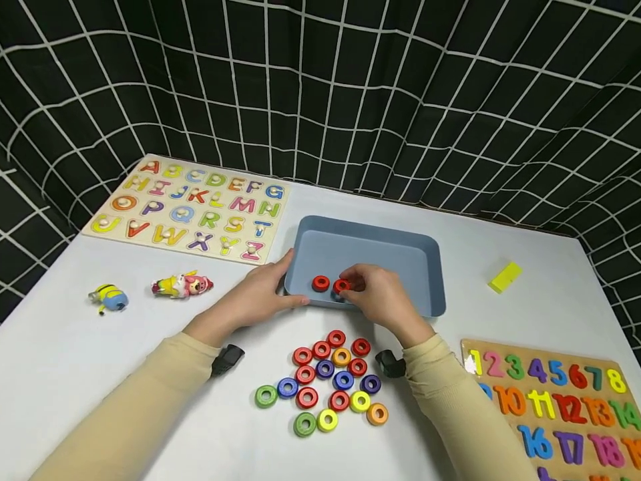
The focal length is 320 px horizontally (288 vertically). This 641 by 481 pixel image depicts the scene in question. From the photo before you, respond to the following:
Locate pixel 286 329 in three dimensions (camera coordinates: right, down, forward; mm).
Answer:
(-52, 152, 496)

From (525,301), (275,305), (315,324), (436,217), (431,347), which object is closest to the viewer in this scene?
(431,347)

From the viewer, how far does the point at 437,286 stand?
56.4 cm

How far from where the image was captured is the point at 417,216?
673mm

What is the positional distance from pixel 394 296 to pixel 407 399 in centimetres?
17.7

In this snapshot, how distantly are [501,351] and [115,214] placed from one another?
700 mm

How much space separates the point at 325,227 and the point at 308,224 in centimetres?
3.3

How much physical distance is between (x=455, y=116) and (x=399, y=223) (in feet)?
0.78

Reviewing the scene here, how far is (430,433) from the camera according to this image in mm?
426

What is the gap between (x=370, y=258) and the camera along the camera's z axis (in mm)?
588

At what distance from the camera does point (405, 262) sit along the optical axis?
1.938 ft

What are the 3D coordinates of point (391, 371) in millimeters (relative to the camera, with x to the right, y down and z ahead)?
(96, 197, 425)

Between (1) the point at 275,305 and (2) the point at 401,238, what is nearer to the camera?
(1) the point at 275,305

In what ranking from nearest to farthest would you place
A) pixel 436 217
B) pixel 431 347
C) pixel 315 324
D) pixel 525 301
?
pixel 431 347, pixel 315 324, pixel 525 301, pixel 436 217

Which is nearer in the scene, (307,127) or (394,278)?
(394,278)

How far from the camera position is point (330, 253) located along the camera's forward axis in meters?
0.59

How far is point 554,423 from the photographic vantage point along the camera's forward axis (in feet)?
1.45

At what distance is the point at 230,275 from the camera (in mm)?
542

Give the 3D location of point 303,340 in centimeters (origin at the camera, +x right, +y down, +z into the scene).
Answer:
(-2.5, 16.7, 48.4)

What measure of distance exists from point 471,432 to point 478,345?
204 mm

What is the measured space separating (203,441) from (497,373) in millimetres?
434

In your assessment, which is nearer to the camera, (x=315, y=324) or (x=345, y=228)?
(x=315, y=324)

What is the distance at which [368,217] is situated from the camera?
2.097 ft
